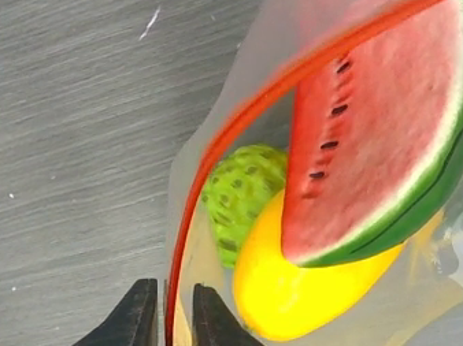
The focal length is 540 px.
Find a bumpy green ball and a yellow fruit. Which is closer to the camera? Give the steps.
Bumpy green ball: at (239, 185), depth ≈ 28.6 cm
Yellow fruit: at (289, 290), depth ≈ 24.4 cm
Comparison: 24.4 < 28.6
Closer: yellow fruit
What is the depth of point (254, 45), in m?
0.347
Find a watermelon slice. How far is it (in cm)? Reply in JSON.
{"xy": [377, 125], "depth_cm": 20.1}
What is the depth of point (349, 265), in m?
0.240
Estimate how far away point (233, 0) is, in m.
0.343
